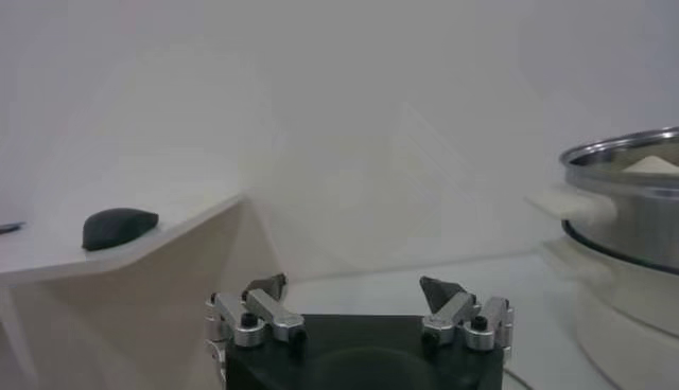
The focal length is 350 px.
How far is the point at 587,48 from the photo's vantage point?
1.828 feet

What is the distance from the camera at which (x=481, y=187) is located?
630 mm

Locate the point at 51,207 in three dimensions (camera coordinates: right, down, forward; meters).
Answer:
(-0.632, 0.023, 0.753)

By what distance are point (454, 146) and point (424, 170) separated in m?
0.066

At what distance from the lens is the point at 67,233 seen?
2.076ft

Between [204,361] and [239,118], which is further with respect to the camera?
[204,361]

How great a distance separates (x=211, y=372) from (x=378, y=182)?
0.583m

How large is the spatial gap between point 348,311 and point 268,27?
506mm

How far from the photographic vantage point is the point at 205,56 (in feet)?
2.086

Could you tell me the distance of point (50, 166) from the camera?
0.731 m

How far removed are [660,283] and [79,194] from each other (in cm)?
93.5

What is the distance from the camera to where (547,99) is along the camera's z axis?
1.910 feet

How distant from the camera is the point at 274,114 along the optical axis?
646mm

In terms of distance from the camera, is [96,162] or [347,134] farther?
[96,162]

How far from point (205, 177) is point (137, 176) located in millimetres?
149

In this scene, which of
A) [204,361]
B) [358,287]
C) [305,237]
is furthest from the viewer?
[204,361]

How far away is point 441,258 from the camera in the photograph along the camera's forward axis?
669mm

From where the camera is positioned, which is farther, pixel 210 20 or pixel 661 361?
pixel 210 20

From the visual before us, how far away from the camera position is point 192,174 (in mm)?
695

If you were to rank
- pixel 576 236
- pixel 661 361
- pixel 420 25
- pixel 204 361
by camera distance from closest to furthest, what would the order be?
1. pixel 661 361
2. pixel 576 236
3. pixel 420 25
4. pixel 204 361

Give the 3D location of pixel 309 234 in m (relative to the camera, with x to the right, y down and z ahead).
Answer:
(-0.064, 0.076, 0.695)

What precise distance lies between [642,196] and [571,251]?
0.094 m

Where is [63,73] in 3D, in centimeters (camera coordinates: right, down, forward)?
(-54.6, -24.1, 67.7)
